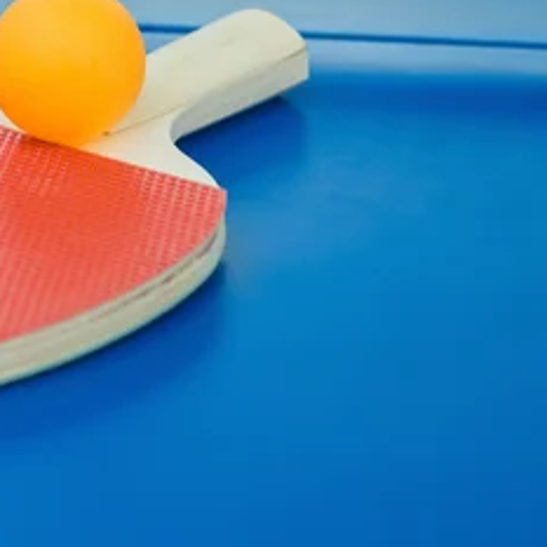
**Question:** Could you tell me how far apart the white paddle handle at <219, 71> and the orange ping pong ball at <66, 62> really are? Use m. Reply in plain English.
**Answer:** ~0.067 m

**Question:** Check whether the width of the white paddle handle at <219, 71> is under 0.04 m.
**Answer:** yes

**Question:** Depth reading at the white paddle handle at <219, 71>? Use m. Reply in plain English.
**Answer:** Its depth is about 0.739 m.

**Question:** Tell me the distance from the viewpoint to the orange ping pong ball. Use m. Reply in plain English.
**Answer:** Somewhere near 0.689 m.

